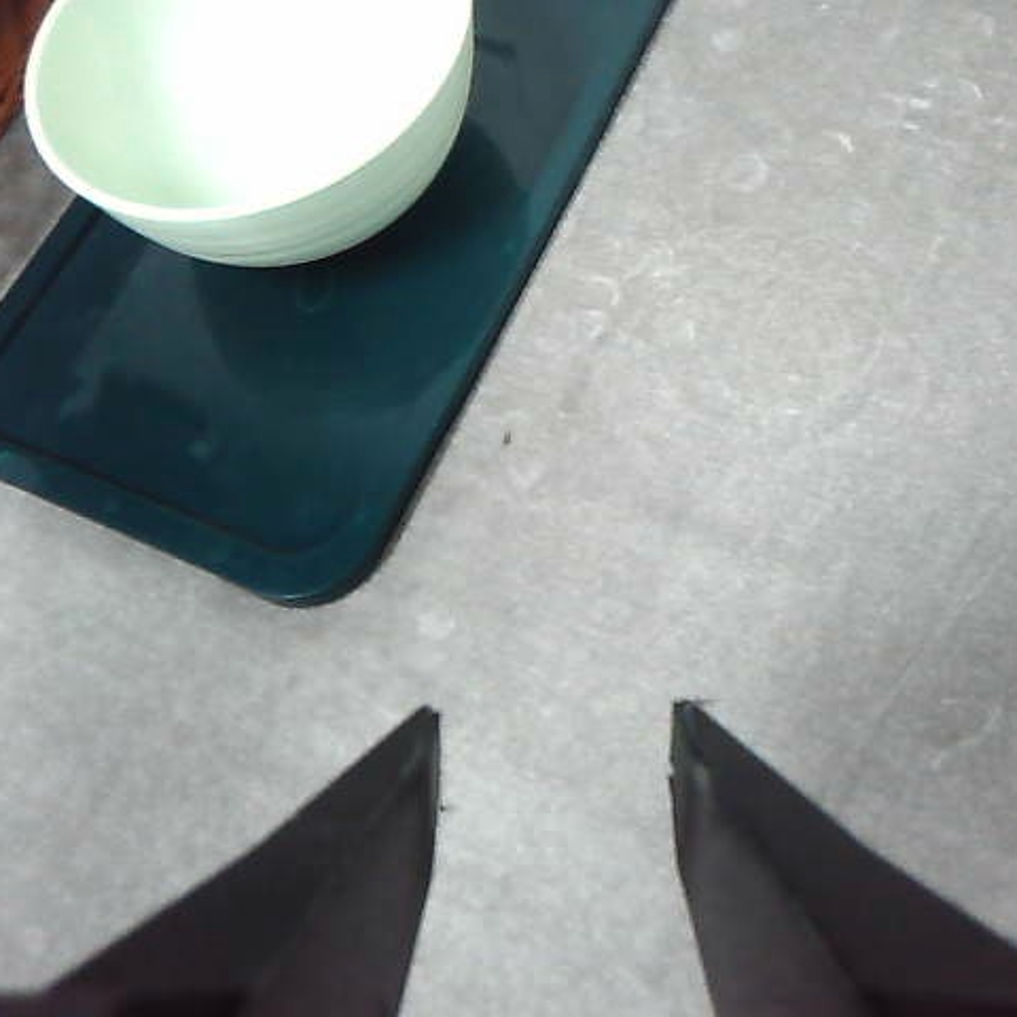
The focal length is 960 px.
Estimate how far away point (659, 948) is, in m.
0.23
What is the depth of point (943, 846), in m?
0.23
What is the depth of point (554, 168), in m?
0.31
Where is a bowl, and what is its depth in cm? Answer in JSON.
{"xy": [248, 132], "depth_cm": 32.4}
